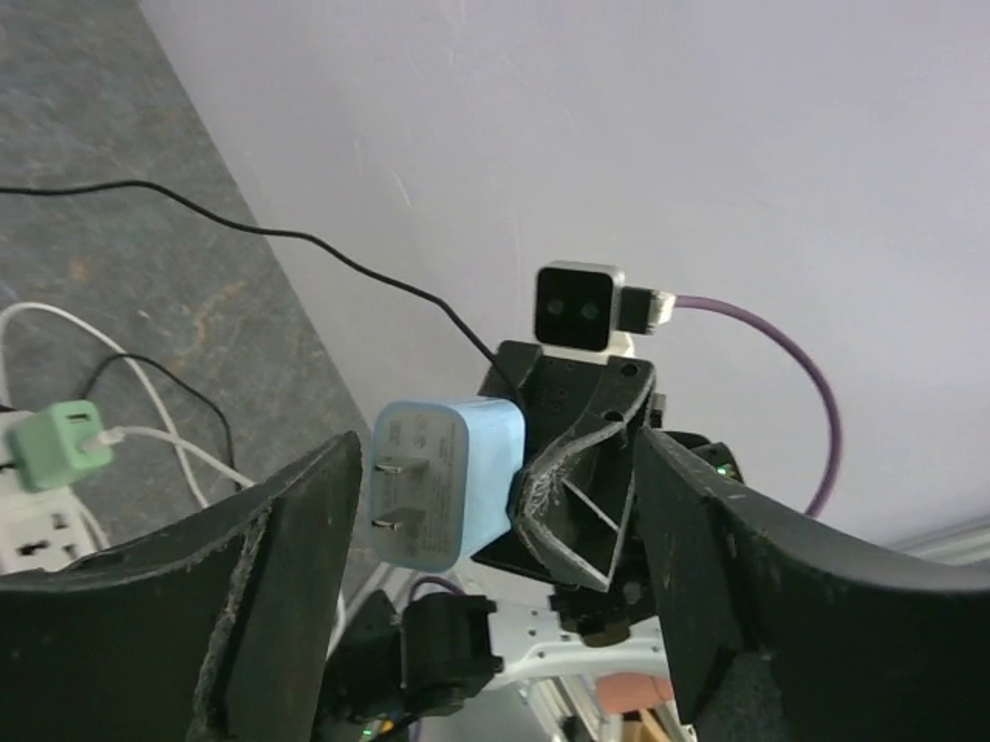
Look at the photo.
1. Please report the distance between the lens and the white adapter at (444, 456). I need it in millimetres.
In camera coordinates, the white adapter at (444, 456) has a depth of 152 millimetres.
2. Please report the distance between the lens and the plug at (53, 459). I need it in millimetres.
In camera coordinates, the plug at (53, 459) has a depth of 331 millimetres.
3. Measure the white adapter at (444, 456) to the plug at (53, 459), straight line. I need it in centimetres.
The real-world distance between the white adapter at (444, 456) and the plug at (53, 459) is approximately 29.6 centimetres.
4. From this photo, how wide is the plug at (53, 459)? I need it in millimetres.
The breadth of the plug at (53, 459) is about 53 millimetres.
